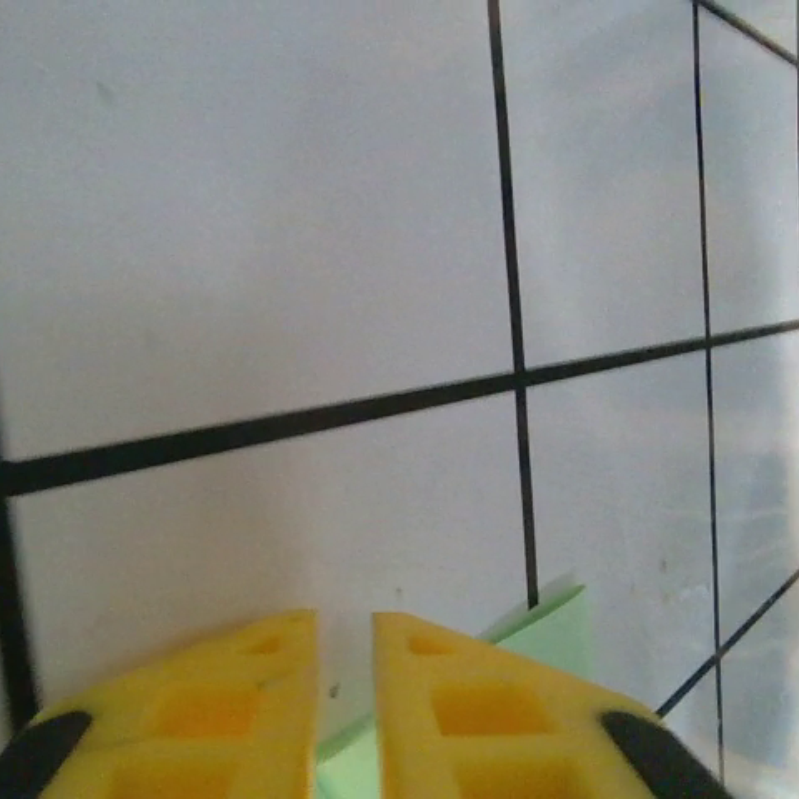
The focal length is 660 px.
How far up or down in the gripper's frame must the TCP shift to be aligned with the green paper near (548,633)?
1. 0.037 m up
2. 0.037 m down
2
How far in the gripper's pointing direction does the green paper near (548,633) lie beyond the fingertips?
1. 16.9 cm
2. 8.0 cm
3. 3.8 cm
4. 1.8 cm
3
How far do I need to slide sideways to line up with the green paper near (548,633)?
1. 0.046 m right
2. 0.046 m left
1
